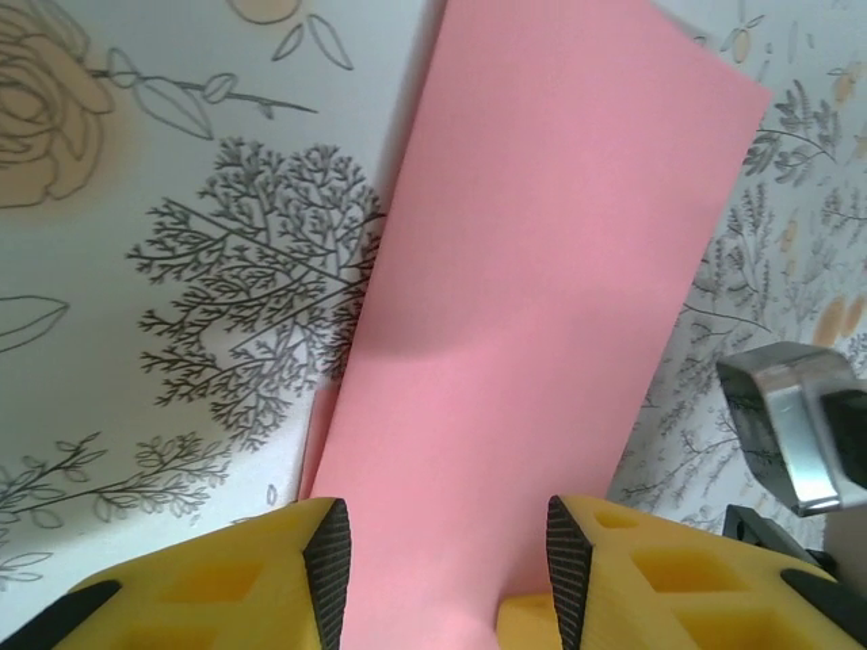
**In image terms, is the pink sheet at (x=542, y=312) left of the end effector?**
Nope.

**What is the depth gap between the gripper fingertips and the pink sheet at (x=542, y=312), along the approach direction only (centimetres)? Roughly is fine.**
6

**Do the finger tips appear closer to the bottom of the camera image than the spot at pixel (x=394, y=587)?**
Nope.

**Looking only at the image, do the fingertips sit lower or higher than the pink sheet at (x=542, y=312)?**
Lower.

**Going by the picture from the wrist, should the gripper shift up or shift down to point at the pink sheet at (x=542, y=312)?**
up

